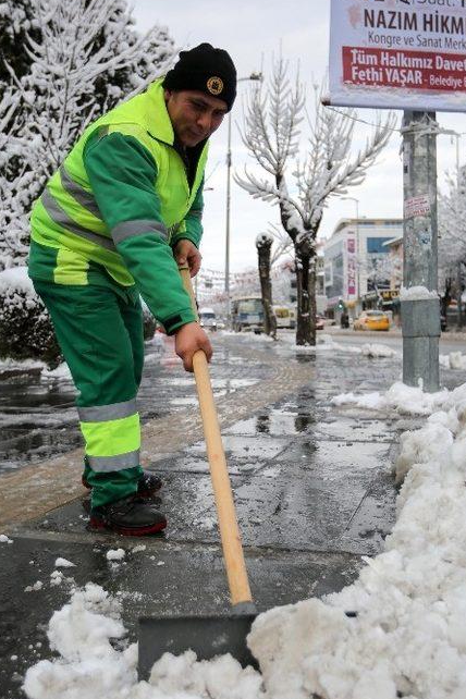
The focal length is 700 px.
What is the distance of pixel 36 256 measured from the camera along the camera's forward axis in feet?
9.11

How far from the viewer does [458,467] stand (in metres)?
2.32

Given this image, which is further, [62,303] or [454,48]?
[454,48]

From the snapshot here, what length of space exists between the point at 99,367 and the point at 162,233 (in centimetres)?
69

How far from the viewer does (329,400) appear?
635cm

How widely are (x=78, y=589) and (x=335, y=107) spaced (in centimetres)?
514

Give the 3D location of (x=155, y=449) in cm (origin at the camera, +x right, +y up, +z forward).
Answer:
(-46, -59, 416)

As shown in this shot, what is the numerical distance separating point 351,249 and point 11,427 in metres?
67.4

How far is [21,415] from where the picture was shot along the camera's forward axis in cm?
566

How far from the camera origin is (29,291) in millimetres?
9602

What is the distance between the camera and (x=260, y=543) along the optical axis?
8.02ft

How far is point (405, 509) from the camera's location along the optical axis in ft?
7.38

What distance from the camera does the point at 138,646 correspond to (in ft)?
4.86

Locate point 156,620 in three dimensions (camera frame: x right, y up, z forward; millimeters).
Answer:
(-165, -582, 1496)

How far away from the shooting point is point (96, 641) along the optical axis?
1.68 meters

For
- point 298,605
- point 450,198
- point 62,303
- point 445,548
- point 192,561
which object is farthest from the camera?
point 450,198

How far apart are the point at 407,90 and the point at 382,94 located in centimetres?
22

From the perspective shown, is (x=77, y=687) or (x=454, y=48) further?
(x=454, y=48)

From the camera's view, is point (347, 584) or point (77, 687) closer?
point (77, 687)

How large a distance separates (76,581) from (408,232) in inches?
192

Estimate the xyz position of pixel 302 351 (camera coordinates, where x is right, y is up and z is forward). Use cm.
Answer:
(148, -4, 1509)

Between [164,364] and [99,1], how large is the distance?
26.1 ft

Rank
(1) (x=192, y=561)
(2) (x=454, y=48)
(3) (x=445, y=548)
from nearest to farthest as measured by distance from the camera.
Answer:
(3) (x=445, y=548)
(1) (x=192, y=561)
(2) (x=454, y=48)
